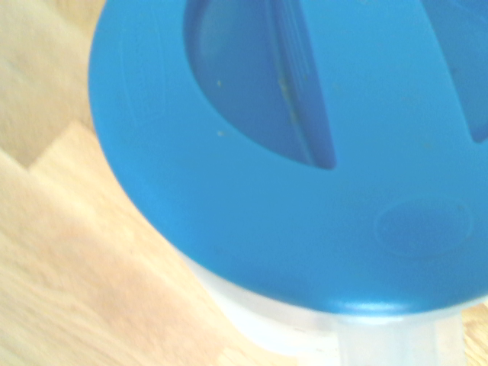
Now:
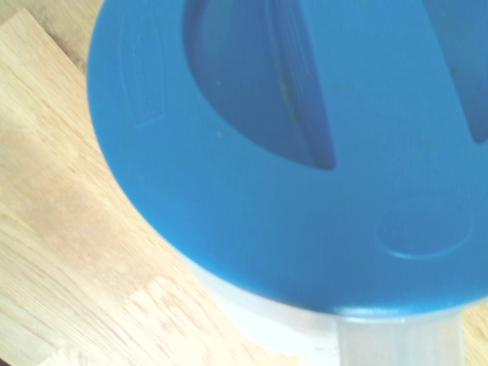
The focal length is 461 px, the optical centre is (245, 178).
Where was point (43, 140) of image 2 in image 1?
[101, 227]
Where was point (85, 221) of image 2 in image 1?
[148, 300]
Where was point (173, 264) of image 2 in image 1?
[237, 333]
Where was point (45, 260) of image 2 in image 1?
[115, 348]
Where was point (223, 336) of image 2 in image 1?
out of view
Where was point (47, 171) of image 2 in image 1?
[108, 256]
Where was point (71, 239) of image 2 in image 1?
[137, 321]
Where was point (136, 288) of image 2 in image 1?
[206, 365]
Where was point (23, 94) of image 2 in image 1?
[81, 188]
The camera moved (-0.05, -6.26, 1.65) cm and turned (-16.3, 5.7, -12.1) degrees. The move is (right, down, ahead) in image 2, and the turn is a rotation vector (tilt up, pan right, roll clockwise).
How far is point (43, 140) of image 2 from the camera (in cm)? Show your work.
Same point in image 1: (101, 227)
Lens distortion: small
With the camera's turn undone = (101, 227) rotated by (16.3, -5.7, 12.1) degrees = (52, 56)
Disparity in y = 56 - 140 = -84 px
Pixels from centre = 56 - 178 = -122 px
Depth = (focal length · move down - pixels from centre · move ahead) / disparity = (461 · (-6.26) - (-122) · 1.65) / (-84) = (-2885.86 - (-201.3)) / (-84) = -2684.56 / (-84) = 32.0 cm
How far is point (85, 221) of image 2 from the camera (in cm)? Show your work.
Same point in image 1: (148, 300)
Lens distortion: small
With the camera's turn undone = (148, 300) rotated by (16.3, -5.7, 12.1) degrees = (92, 141)
Disparity in y = 141 - 221 = -80 px
Pixels from centre = 141 - 178 = -37 px
Depth = (focal length · move down - pixels from centre · move ahead) / disparity = (461 · (-6.26) - (-37) · 1.65) / (-80) = (-2885.86 - (-61.05)) / (-80) = -2824.81 / (-80) = 35.3 cm
